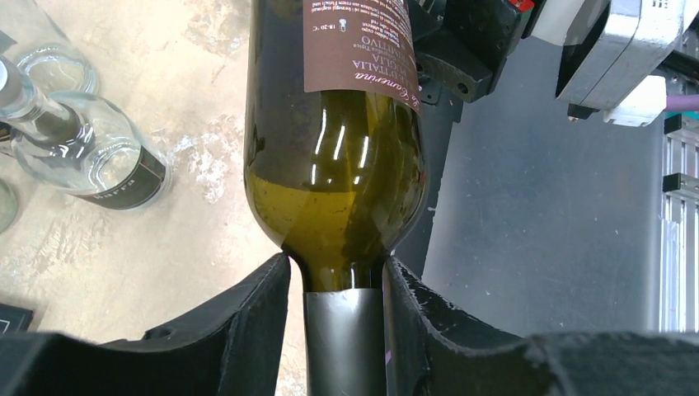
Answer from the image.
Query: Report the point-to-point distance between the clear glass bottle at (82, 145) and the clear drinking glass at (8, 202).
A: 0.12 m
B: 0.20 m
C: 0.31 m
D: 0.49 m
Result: B
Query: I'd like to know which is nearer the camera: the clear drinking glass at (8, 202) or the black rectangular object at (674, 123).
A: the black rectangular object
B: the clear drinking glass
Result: B
